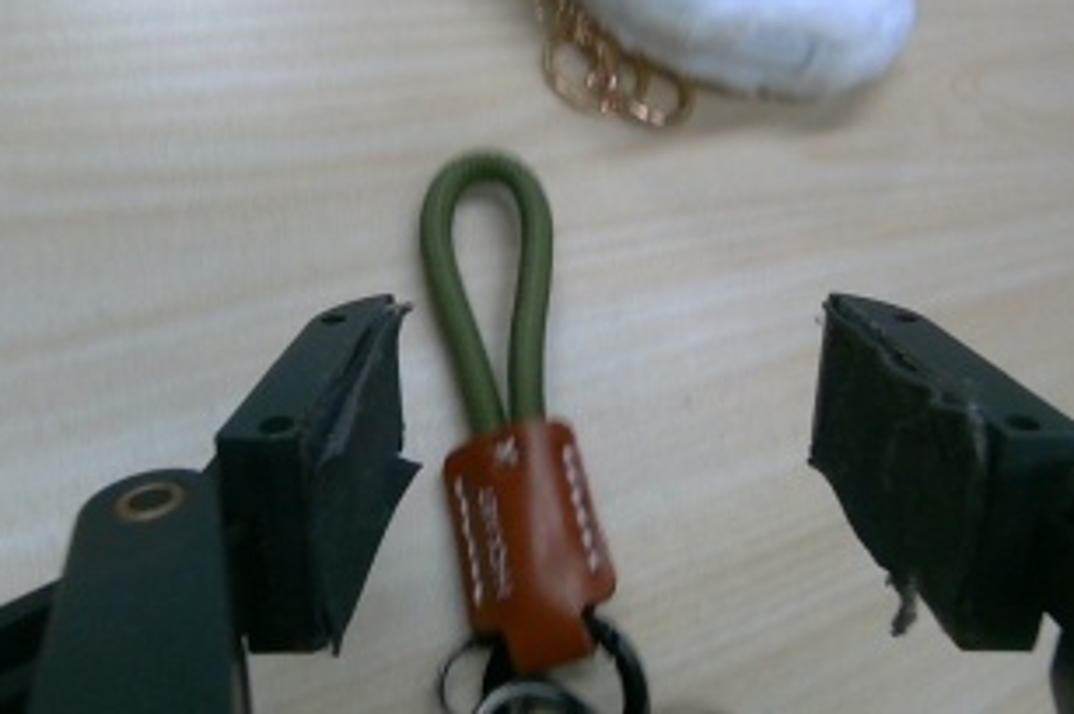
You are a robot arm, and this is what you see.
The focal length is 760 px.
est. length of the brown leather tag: 4 centimeters
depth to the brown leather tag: 13 centimeters
